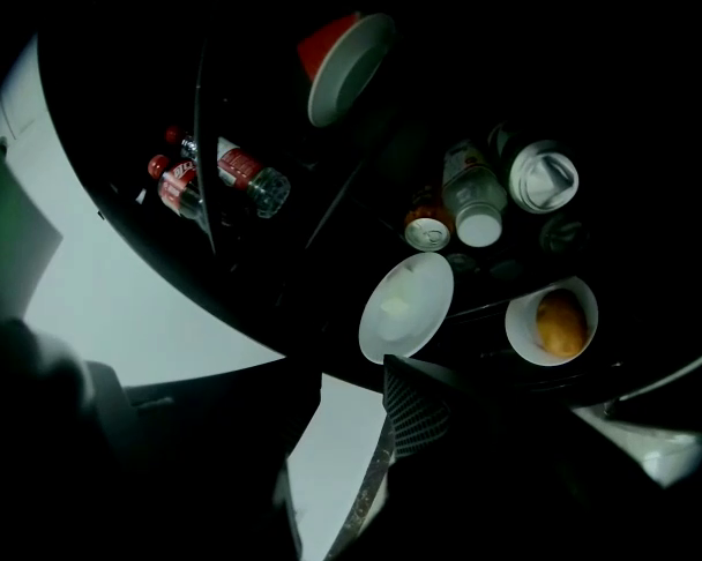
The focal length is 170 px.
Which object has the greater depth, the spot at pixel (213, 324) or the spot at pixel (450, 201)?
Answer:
The spot at pixel (213, 324).
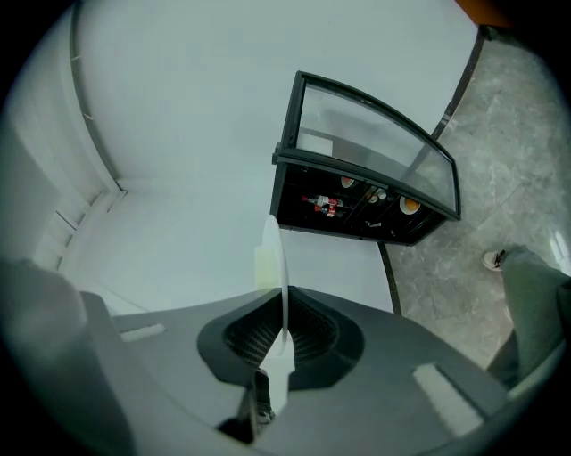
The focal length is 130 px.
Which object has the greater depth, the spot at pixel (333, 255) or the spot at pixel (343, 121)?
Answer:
The spot at pixel (333, 255).
